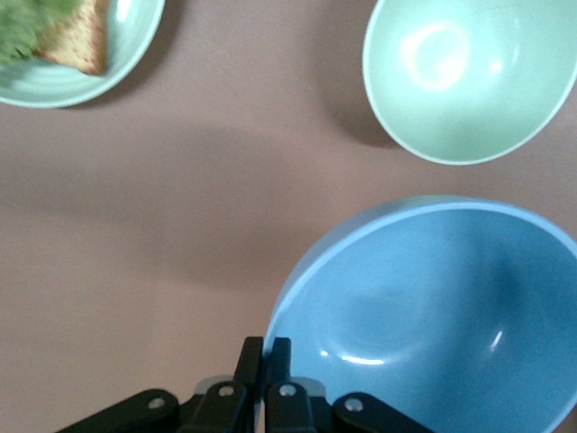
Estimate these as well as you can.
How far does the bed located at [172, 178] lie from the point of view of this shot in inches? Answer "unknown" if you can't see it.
unknown
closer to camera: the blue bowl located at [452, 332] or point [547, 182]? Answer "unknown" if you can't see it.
the blue bowl located at [452, 332]
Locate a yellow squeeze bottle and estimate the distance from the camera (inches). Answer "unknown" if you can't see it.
unknown
